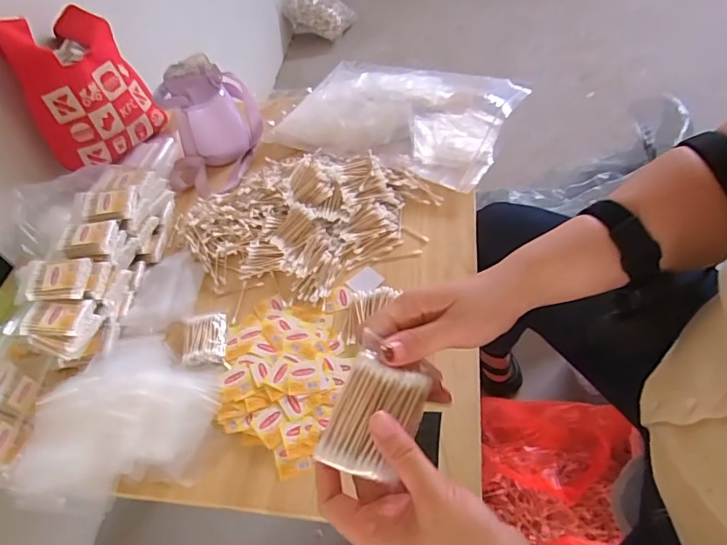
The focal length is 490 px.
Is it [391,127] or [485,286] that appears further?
[391,127]

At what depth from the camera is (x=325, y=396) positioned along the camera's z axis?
1.926ft

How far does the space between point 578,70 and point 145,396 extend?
1.860 m

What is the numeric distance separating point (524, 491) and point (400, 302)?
0.625 metres

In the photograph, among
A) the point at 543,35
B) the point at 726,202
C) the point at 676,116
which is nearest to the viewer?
the point at 726,202

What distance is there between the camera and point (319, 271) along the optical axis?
2.286 feet

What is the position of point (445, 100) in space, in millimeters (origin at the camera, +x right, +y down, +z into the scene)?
(141, -300, 860)

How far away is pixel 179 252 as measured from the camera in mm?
774

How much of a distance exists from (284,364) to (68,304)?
0.942ft

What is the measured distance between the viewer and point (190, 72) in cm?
80.5

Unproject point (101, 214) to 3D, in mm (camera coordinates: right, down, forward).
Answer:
(-378, -84, 703)

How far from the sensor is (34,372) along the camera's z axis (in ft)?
2.107

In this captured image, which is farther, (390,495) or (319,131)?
(319,131)

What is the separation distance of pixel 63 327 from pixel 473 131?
66.7cm

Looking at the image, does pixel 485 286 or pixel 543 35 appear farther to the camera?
pixel 543 35

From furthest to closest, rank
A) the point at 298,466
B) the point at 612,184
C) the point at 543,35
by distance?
1. the point at 543,35
2. the point at 612,184
3. the point at 298,466

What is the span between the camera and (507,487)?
0.825 metres

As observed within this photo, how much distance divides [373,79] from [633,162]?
0.846 metres

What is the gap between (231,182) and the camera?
34.42 inches

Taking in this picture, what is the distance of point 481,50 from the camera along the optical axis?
1.948 meters

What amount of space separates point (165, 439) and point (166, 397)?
0.157 feet

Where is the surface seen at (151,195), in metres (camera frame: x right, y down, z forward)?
(-0.334, -0.122, 0.770)

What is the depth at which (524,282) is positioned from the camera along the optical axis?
0.358 meters
